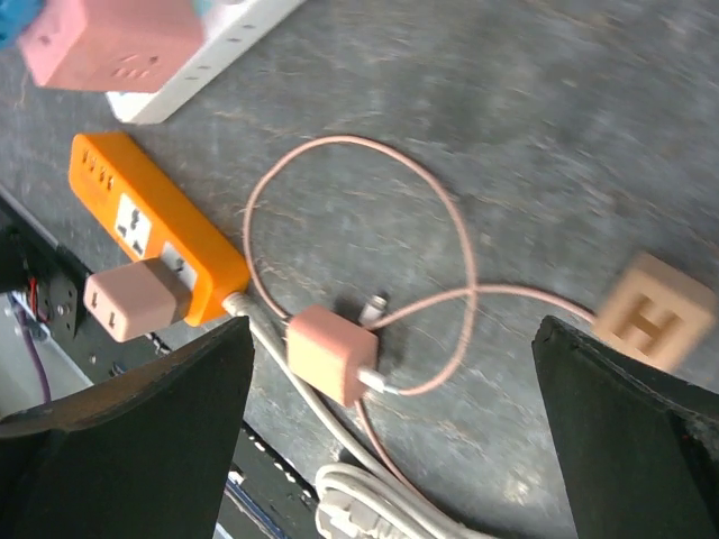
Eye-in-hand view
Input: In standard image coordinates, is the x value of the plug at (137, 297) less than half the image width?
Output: yes
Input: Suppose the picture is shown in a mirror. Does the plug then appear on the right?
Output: yes
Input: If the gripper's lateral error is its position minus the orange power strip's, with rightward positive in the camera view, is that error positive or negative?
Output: positive
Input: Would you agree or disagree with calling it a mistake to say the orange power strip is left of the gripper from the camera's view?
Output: disagree
